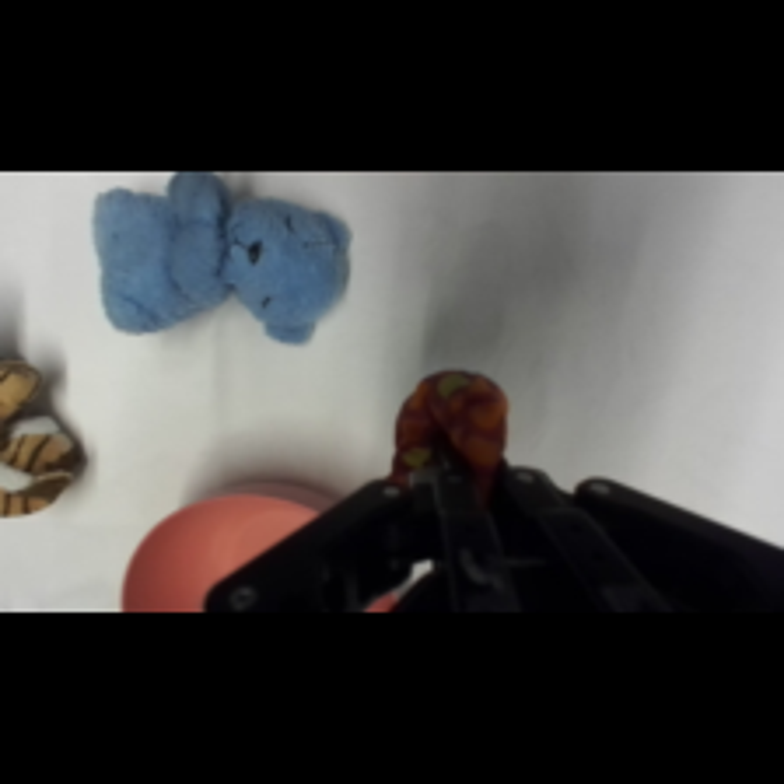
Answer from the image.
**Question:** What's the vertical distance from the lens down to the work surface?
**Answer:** About 27.4 centimetres

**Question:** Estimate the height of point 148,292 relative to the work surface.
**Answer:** About 5.4 centimetres

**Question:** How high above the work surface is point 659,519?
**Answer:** About 17.7 centimetres

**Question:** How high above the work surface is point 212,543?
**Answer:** About 1.7 centimetres

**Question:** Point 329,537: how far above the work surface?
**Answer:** About 18.7 centimetres

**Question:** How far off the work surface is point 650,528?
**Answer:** About 17.6 centimetres

